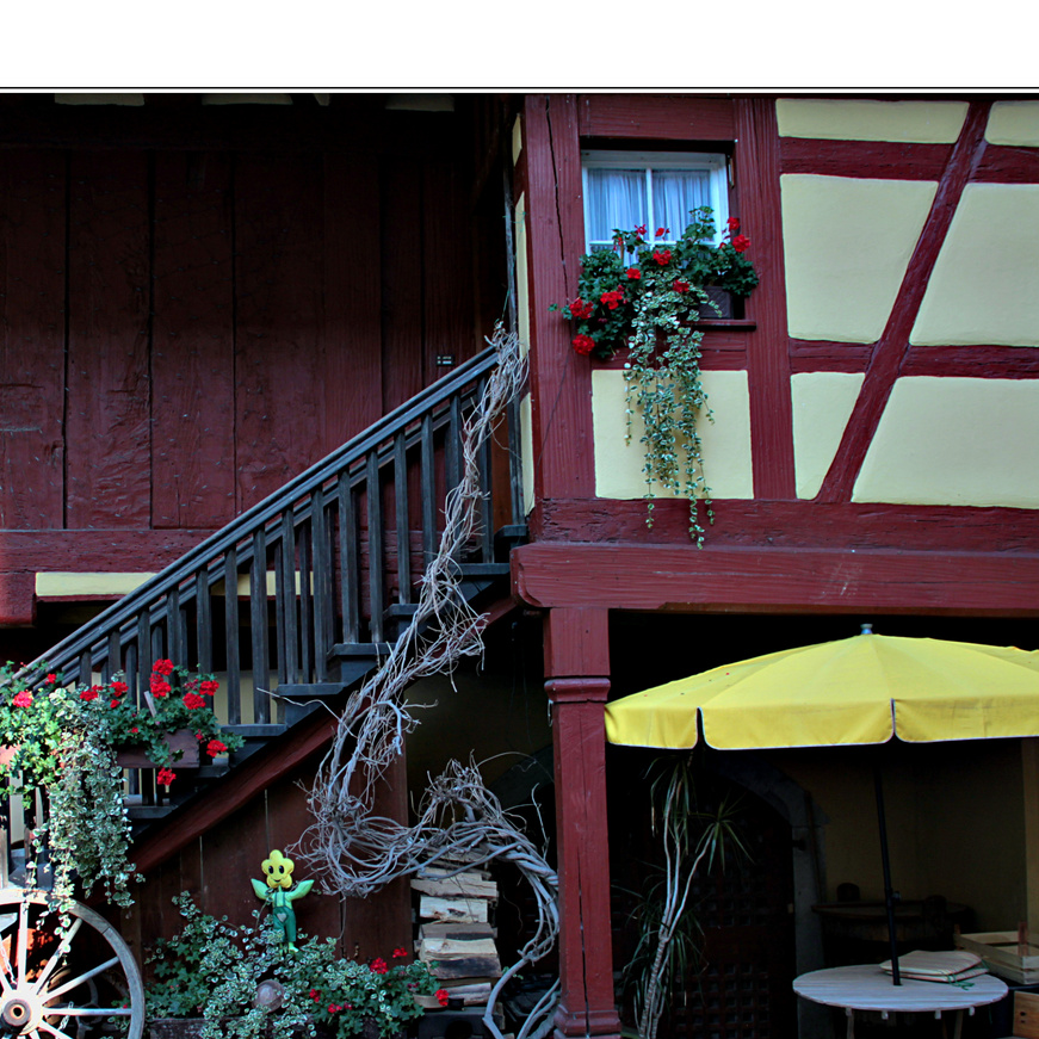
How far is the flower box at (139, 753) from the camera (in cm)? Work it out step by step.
Edges: (117, 751), (199, 751)
Real size ≈ 34.7 cm
Apparent size = 199 − 117 = 82 px
Focal length ≈ 1170 px
Distance from the camera = focal length × real size / apparent size = 1170 × 34.7 / 82 = 495.1 cm
